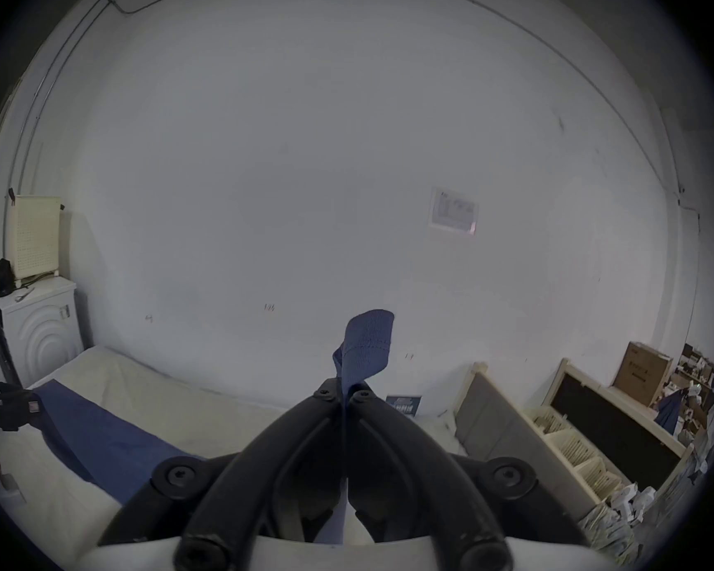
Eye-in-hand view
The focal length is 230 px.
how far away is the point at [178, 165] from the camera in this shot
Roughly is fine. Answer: 73 centimeters
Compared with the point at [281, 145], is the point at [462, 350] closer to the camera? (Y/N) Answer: N
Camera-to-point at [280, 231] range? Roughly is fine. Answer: 83 centimeters
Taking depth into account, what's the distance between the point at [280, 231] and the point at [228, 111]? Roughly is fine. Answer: 60 centimeters
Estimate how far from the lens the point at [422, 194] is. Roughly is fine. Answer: 84 centimeters
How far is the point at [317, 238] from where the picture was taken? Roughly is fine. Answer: 84 centimeters
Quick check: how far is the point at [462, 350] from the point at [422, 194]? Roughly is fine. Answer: 69 centimeters
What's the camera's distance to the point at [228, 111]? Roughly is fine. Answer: 70 centimeters
